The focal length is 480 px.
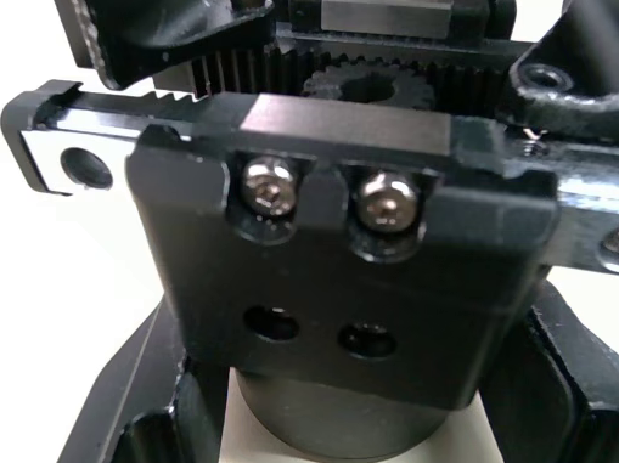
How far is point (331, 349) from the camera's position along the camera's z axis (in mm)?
57

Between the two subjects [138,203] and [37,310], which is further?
[37,310]

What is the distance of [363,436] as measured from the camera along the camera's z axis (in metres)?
0.08

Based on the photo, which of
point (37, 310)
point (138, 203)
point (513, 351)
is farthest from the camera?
point (37, 310)

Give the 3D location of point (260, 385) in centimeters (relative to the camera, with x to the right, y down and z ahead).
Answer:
(-0.8, 2.5, 7.6)

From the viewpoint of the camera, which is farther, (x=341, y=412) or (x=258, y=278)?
(x=341, y=412)

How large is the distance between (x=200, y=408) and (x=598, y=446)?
0.171 ft

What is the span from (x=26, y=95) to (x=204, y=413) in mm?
49

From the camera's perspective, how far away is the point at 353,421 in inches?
2.94

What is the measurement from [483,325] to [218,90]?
0.05 meters

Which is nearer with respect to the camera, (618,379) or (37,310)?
(618,379)

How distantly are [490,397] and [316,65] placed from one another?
0.06m

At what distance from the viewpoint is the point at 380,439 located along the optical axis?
0.08 m

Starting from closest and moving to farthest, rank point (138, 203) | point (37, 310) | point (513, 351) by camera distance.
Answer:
point (138, 203)
point (513, 351)
point (37, 310)

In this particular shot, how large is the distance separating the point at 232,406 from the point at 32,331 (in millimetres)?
47

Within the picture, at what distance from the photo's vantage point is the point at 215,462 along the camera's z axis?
0.07 meters

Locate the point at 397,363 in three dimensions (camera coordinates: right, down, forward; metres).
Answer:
(0.010, 0.016, 0.057)

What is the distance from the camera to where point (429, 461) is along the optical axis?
0.09 meters

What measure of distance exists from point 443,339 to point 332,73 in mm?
35

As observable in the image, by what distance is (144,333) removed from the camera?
0.230 feet

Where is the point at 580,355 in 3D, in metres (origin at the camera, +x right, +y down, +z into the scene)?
(0.035, 0.016, 0.062)

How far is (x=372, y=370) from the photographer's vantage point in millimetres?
58

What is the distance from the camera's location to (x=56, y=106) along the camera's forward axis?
62 mm
